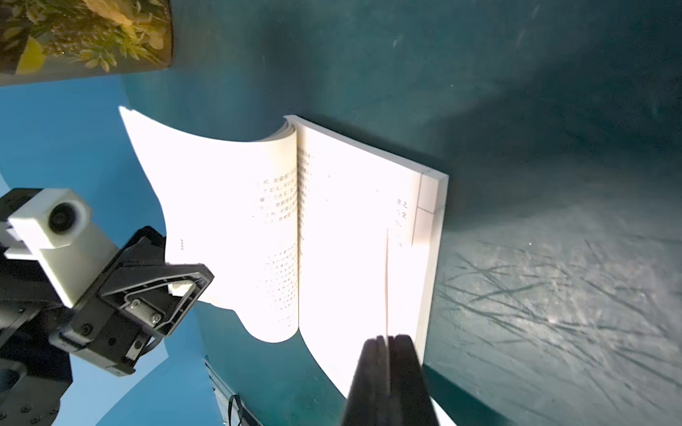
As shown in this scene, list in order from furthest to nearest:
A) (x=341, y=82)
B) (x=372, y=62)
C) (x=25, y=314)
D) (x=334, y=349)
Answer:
(x=25, y=314), (x=334, y=349), (x=341, y=82), (x=372, y=62)

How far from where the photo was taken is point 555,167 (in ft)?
0.35

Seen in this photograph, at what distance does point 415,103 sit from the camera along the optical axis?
5.72 inches

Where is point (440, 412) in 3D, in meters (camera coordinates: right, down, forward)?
(0.060, 0.109, 0.194)

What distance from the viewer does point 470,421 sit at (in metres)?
0.18

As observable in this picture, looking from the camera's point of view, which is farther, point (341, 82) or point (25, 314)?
point (25, 314)

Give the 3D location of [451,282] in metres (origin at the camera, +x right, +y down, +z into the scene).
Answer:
(0.057, 0.032, 0.161)

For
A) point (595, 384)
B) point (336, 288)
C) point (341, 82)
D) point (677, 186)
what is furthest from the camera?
point (336, 288)

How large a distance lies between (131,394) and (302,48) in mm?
792

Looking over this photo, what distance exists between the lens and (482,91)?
0.12 metres

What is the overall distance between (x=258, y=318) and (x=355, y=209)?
13.6 cm

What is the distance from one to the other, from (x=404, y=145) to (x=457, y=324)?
91 millimetres

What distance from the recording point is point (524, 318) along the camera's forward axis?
0.444ft

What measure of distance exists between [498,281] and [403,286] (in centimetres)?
5.5

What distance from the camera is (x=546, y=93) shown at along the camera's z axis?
10.3cm

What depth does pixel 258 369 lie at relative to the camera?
0.47 m

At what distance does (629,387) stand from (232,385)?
634 mm

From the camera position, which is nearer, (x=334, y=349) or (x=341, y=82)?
(x=341, y=82)

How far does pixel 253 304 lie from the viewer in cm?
26.2

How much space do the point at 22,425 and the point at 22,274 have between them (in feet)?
0.41

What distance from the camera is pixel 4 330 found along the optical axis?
11.32 inches

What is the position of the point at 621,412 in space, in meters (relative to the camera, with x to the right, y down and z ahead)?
(0.106, 0.070, 0.116)

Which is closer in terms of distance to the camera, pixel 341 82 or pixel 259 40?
pixel 341 82
